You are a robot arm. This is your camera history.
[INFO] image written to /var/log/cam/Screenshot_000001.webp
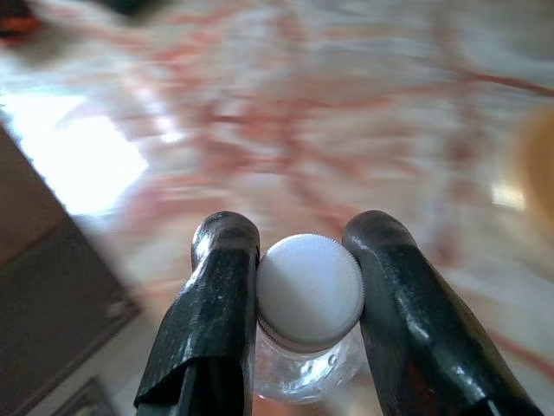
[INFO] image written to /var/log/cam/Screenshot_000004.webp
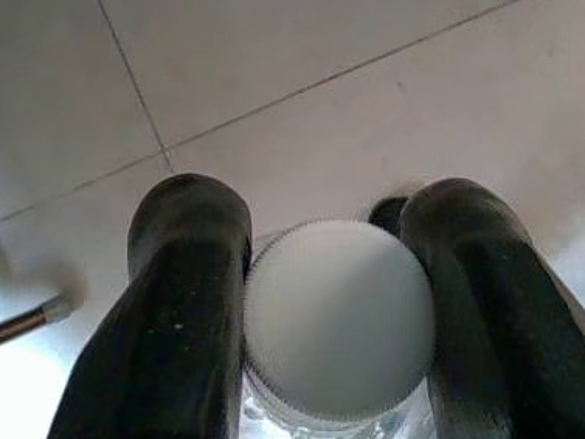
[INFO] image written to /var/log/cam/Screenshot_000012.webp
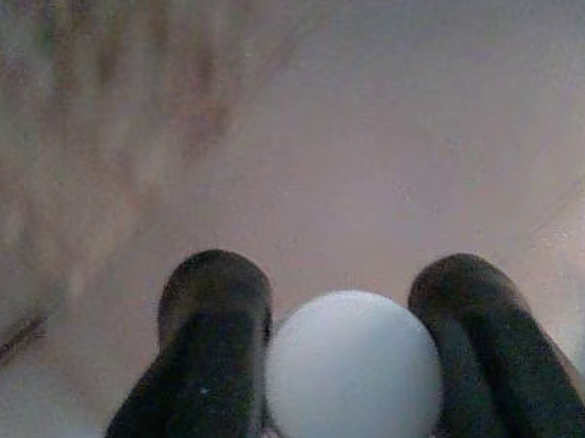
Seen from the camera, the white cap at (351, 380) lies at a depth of 3.1 in.
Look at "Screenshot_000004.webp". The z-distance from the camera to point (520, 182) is 24.6 in.
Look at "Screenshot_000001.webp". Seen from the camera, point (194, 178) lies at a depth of 12.0 in.
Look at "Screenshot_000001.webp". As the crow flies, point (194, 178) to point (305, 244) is 9.1 in.
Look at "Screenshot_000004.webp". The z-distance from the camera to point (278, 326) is 3.2 in.
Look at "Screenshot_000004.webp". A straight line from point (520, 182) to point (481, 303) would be 23.5 in long.
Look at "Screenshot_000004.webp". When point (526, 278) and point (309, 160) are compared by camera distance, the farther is point (309, 160).
